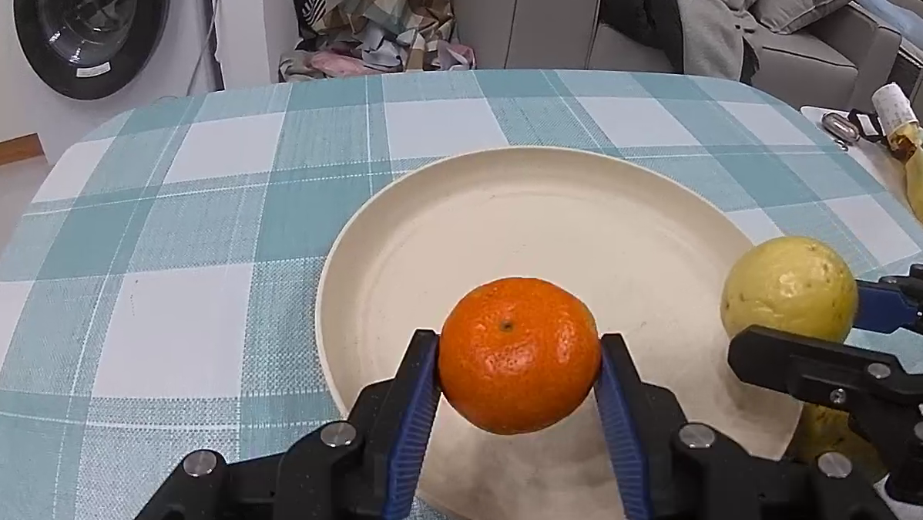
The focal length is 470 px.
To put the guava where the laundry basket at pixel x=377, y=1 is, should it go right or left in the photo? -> Left.
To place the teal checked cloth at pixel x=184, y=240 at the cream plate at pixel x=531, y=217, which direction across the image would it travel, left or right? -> Right.
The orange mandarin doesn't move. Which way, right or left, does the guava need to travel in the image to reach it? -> Left.
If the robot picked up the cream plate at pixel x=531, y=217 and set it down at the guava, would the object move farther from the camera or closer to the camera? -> Closer.
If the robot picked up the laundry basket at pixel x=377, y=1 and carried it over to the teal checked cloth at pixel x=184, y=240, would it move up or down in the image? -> Down.
